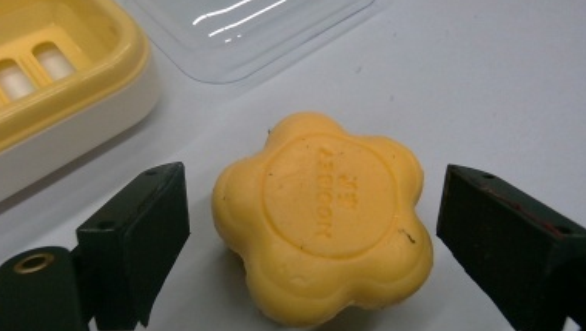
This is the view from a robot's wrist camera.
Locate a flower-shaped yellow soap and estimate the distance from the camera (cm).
[323, 216], 8.8 centimetres
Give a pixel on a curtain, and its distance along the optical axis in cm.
I don't see a curtain.
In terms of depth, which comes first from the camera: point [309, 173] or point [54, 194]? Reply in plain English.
That's point [309, 173].
